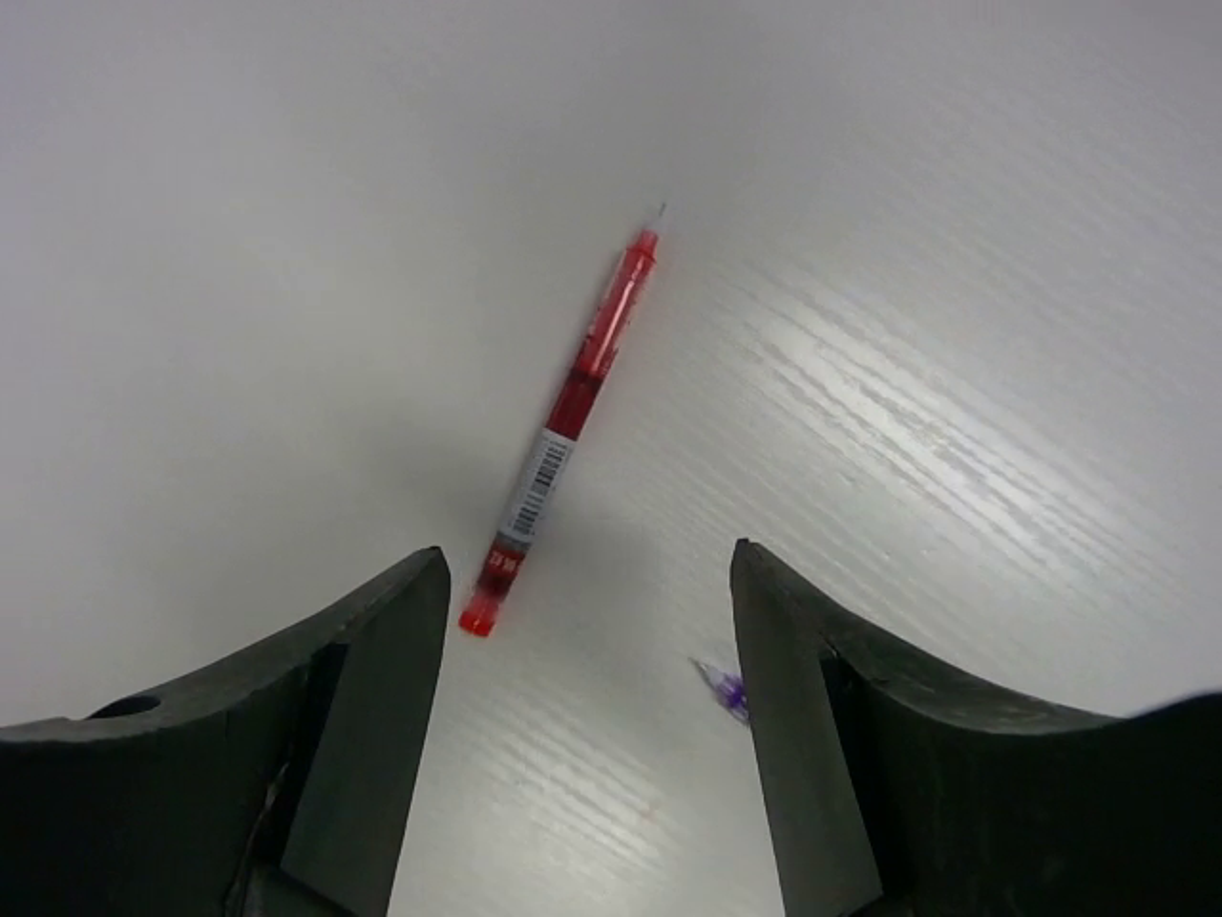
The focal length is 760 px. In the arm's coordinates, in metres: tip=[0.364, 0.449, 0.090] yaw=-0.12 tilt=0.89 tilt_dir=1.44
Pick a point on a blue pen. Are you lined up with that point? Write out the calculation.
Blue pen: pixel (728, 698)
Where the gripper would land if it went straight down: (594, 538)
Gap right in the image ≈ 0.037 m
Gap up in the image ≈ -0.045 m
Image right, in the arm's axes = (cos(yaw), sin(yaw)) = (cos(-0.12), sin(-0.12)) = (0.993, -0.120)
Image up, in the arm's axes = (-sin(yaw), cos(yaw)) = (0.120, 0.993)
Move = gap right · image right + gap up · image up = 0.037 · (0.993, -0.120) + (-0.045) · (0.120, 0.993) = (0.031, -0.049) m
Target = tip + move = (0.364, 0.449) + (0.031, -0.049) = (0.395, 0.400) m
Length of the move = √(0.031² + (-0.049)²) = 0.058 m
Lined up (within 0.02 m)? 0.058 ≥ 0.02, so no
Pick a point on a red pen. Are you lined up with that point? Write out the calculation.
Red pen: pixel (558, 438)
Where the gripper would land if it went straight down: (594, 538)
Gap right in the image ≈ -0.009 m
Gap up in the image ≈ 0.027 m
Image right, in the arm's axes = (cos(yaw), sin(yaw)) = (cos(-0.12), sin(-0.12)) = (0.993, -0.120)
Image up, in the arm's axes = (-sin(yaw), cos(yaw)) = (0.120, 0.993)
Move = gap right · image right + gap up · image up = -0.009 · (0.993, -0.120) + 0.027 · (0.120, 0.993) = (-0.006, 0.028) m
Target = tip + move = (0.364, 0.449) + (-0.006, 0.028) = (0.358, 0.477) m
Length of the move = √((-0.006)² + 0.028²) = 0.029 m
Lined up (within 0.02 m)? 0.029 ≥ 0.02, so no
